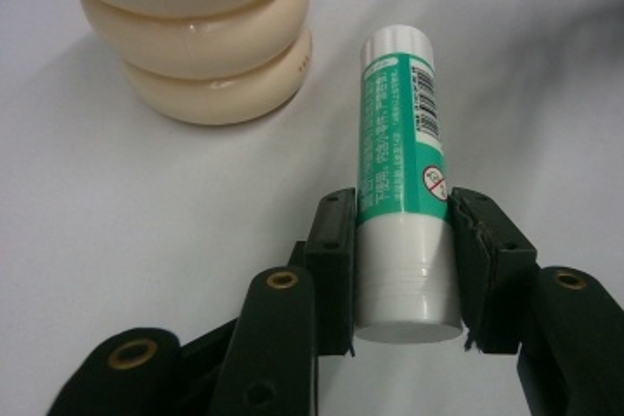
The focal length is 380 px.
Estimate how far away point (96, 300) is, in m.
0.161
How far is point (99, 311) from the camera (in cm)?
15.9
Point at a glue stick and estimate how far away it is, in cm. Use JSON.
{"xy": [406, 297], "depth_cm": 7.1}
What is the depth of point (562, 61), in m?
0.258
